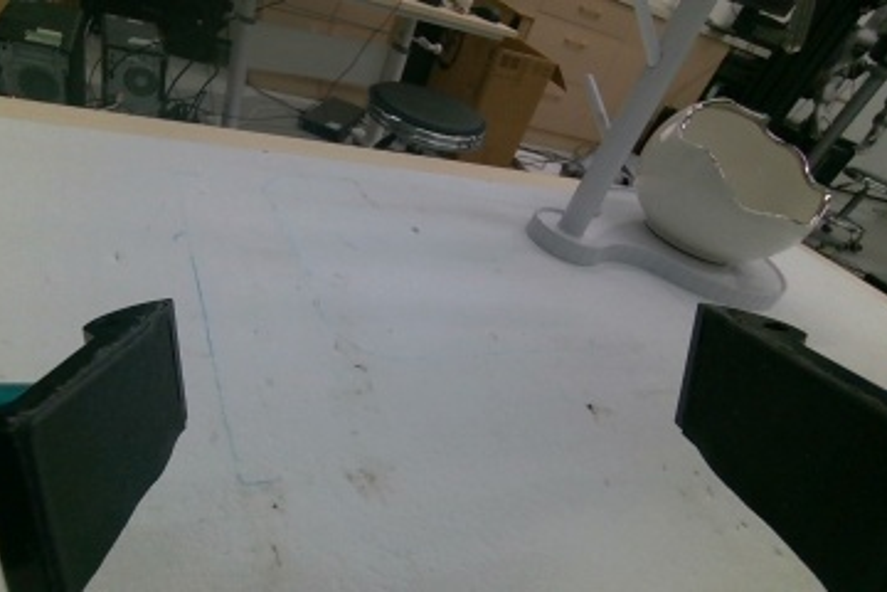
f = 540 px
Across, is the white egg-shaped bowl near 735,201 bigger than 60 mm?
yes
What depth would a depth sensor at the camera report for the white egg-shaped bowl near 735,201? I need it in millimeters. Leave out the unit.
378
